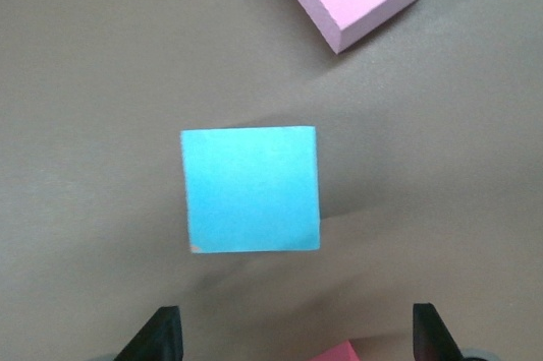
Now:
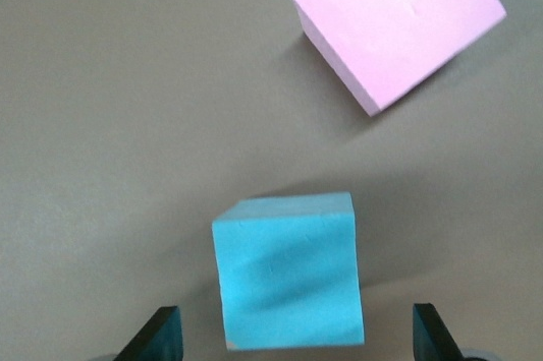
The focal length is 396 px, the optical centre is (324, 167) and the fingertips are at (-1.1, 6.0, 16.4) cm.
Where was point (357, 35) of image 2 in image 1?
out of view
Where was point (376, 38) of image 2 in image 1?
out of view
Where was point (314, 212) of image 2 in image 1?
[277, 126]
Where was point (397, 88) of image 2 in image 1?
[358, 11]
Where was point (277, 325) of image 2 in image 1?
[239, 232]
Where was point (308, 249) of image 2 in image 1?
[270, 159]
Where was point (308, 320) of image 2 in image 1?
[268, 228]
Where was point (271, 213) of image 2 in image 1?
[238, 128]
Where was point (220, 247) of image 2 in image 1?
[188, 153]
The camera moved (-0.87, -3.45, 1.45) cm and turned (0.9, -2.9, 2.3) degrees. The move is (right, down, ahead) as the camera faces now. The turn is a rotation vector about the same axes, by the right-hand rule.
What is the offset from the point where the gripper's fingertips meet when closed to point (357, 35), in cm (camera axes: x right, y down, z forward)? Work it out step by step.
In image 1: out of view, so can't triangulate
Depth ≈ 15.5 cm
Right of the camera = (x - centre x) · depth / focal length = (357 - 324) · 15.5 / 396 = 1.3 cm
Down from the camera = (y - centre y) · depth / focal length = (35 - 167) · 15.5 / 396 = -5.2 cm
From the fingertips = (right, down, depth) - fingertips = (1.3, -5.2, 15.5) - (-1.1, 6.0, 16.4) = (2.4, -11.2, -0.9) cm
Between the fingers? no
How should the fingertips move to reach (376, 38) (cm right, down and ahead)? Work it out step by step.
In image 1: out of view, so can't triangulate
Depth ≈ 15.5 cm
Right of the camera = (x - centre x) · depth / focal length = (376 - 324) · 15.5 / 396 = 2.0 cm
Down from the camera = (y - centre y) · depth / focal length = (38 - 167) · 15.5 / 396 = -5.0 cm
From the fingertips = (right, down, depth) - fingertips = (2.0, -5.0, 15.5) - (-1.1, 6.0, 16.4) = (3.1, -11.0, -0.9) cm
Between the fingers? no
